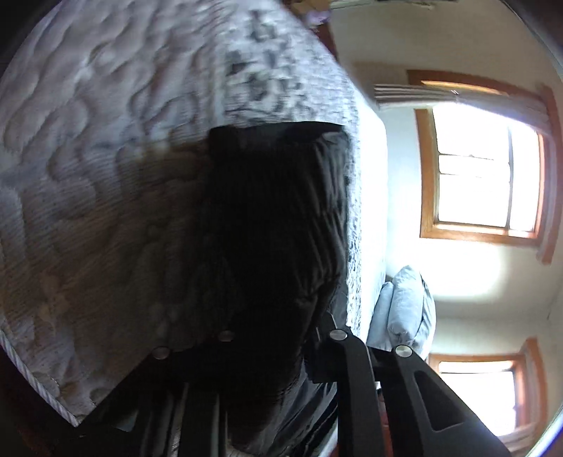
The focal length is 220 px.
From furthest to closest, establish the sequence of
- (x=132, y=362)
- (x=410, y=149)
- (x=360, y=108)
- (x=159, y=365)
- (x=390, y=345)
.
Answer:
(x=410, y=149) → (x=390, y=345) → (x=360, y=108) → (x=132, y=362) → (x=159, y=365)

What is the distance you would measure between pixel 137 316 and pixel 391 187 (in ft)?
7.026

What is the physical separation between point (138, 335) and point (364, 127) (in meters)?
0.850

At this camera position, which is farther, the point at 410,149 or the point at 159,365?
the point at 410,149

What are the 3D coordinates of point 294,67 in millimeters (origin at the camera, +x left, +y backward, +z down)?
(-17, -202, -211)

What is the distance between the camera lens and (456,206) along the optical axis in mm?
1697

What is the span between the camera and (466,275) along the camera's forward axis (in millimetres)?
1782

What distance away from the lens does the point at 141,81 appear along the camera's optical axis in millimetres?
72

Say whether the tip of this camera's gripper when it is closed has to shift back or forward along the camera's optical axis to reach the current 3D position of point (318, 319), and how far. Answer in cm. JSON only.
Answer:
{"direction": "back", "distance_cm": 3.3}

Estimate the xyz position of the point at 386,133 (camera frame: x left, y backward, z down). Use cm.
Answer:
(-96.4, -163.7, -97.7)

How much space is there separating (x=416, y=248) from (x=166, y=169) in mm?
2424

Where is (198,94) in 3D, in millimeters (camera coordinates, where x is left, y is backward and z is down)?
(51, -105, -91)

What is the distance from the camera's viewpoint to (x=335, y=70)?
0.378 meters

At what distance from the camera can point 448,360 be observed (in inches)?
63.98

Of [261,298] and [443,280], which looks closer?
[261,298]

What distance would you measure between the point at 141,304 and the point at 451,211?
2.520 meters

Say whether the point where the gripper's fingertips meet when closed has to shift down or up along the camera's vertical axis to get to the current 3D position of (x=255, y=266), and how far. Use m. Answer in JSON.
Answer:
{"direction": "up", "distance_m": 0.022}

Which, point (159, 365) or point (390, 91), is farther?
point (390, 91)

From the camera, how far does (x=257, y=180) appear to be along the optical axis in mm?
100

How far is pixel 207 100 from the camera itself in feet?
0.365

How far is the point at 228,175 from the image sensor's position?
10.9 centimetres

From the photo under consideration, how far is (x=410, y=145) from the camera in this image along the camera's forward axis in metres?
1.599

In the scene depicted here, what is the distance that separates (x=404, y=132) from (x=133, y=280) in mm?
2162

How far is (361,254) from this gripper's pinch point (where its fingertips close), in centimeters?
67.6

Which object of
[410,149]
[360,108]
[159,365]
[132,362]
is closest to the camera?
[159,365]

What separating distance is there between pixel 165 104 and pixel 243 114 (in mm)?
65

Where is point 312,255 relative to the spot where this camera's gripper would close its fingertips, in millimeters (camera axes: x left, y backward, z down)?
(-15, 30, -28)
